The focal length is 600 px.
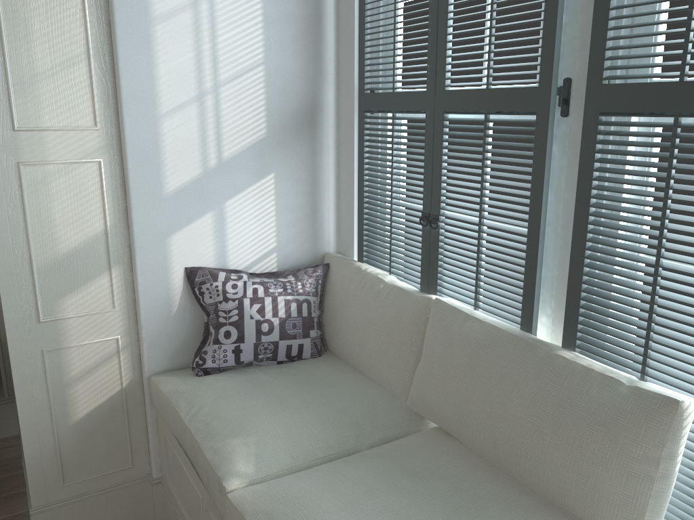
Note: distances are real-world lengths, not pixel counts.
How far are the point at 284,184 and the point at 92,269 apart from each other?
733 mm

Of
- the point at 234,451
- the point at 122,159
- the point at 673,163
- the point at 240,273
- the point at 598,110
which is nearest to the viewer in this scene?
the point at 673,163

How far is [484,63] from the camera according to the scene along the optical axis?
169 cm

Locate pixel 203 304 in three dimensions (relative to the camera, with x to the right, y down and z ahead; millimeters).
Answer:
(-508, 157, 2130)

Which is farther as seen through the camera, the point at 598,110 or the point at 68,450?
the point at 68,450

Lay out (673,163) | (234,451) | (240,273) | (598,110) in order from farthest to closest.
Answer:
(240,273) > (234,451) > (598,110) > (673,163)

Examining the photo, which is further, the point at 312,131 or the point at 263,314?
the point at 312,131

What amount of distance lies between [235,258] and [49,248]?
0.61m

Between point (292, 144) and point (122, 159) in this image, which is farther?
point (292, 144)

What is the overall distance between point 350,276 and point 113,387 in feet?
3.03

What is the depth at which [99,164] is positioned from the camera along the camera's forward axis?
6.35ft

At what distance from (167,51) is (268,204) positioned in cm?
62

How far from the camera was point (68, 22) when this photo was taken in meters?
1.81

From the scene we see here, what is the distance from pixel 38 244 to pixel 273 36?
41.1 inches

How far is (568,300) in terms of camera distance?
56.9 inches

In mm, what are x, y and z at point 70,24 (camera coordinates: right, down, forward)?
(-834, -711, 1814)

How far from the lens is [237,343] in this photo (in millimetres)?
2060

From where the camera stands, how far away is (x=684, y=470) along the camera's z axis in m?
1.25

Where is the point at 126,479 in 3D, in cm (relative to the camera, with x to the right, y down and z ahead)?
(-81, 81, 221)

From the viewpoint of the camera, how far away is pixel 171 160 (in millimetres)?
2015

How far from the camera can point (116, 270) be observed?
203 centimetres

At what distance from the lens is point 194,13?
1952 millimetres

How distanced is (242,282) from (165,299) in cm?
27
